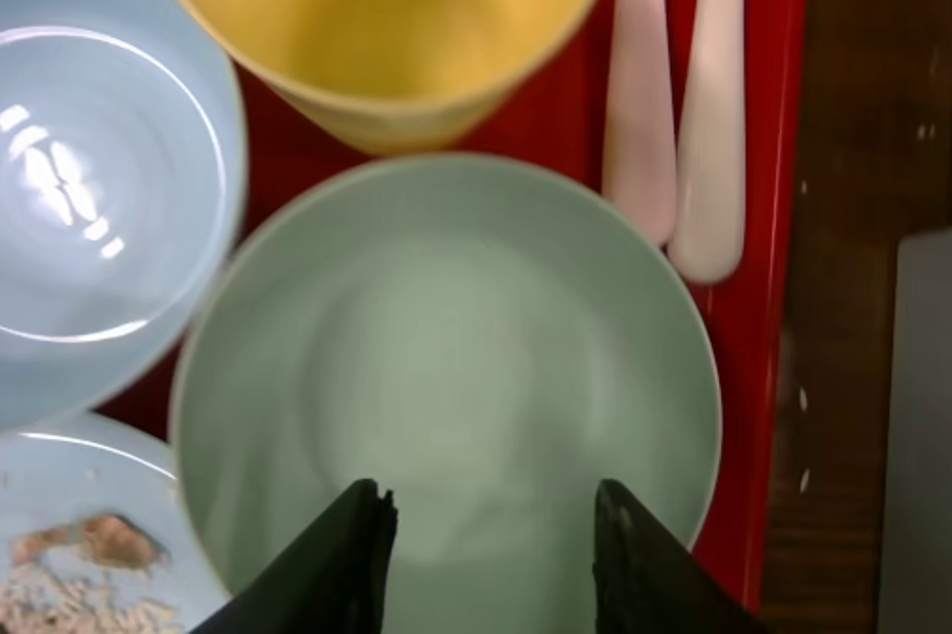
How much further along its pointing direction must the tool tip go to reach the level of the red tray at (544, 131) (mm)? Roughly 116 millimeters ahead of the tips.
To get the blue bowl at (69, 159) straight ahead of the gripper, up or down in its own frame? Shift up.
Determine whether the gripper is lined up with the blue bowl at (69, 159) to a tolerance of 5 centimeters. No.
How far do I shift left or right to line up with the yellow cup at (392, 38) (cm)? Just about 3 centimeters to the left.
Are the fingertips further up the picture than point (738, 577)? Yes.
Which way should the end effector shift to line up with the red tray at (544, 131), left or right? Right, I think.
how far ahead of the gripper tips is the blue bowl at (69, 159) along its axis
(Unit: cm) Looks like 9 centimeters.
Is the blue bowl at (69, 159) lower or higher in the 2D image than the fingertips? The blue bowl at (69, 159) is higher in the 2D image.
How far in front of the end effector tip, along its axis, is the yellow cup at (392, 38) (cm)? Something like 12 centimeters.
